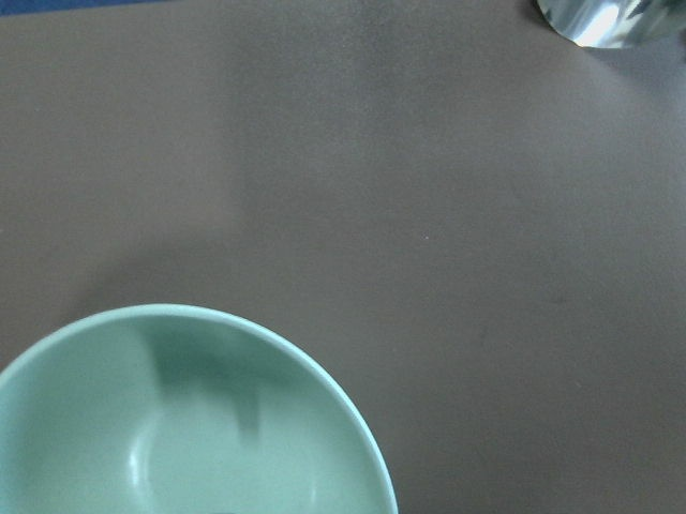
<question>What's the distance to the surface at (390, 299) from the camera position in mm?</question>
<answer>196 millimeters</answer>
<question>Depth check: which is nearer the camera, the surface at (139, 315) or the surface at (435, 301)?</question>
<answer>the surface at (139, 315)</answer>
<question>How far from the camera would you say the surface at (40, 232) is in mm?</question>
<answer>205 millimeters</answer>
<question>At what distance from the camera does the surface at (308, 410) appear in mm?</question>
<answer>177 millimeters</answer>
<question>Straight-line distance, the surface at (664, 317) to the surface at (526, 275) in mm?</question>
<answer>54 millimeters</answer>
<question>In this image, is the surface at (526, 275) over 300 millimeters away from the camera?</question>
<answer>no</answer>
